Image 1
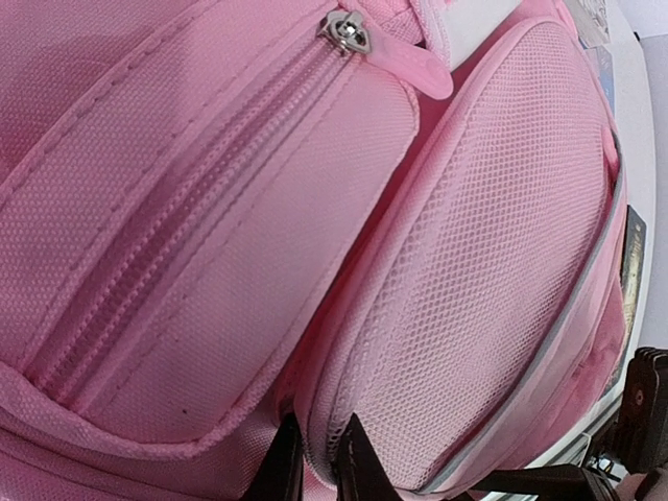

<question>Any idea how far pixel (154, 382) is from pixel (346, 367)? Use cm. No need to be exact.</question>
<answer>4 cm</answer>
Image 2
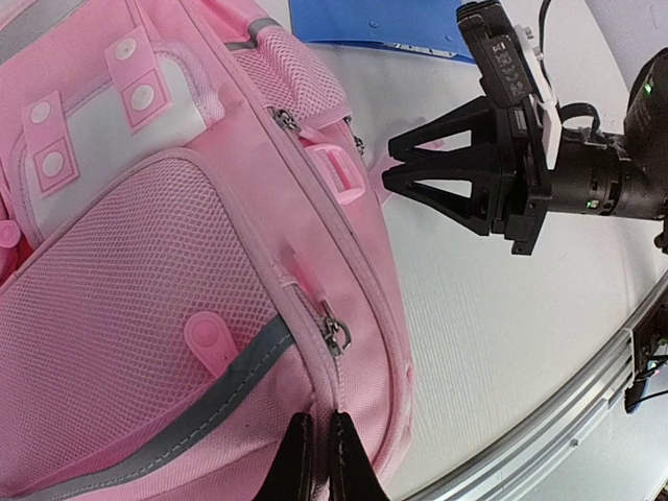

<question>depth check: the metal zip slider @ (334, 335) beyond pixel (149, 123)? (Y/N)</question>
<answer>N</answer>
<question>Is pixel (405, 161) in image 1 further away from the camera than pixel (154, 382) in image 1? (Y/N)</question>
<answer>Y</answer>
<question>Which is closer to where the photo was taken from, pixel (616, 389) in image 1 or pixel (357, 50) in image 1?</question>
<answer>Pixel (357, 50) in image 1</answer>
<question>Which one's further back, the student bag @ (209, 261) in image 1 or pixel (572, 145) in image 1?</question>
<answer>Pixel (572, 145) in image 1</answer>
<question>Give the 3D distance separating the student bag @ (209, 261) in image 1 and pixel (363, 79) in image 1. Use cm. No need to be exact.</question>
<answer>6 cm</answer>
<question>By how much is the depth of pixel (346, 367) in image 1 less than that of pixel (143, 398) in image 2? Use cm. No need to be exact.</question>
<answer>3 cm</answer>
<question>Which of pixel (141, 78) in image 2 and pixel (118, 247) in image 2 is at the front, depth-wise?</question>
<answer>Pixel (118, 247) in image 2</answer>
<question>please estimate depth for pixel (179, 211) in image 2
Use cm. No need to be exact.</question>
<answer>13 cm</answer>
